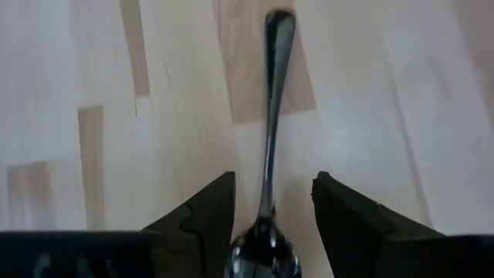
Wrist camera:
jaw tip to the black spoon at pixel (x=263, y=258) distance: 38 mm
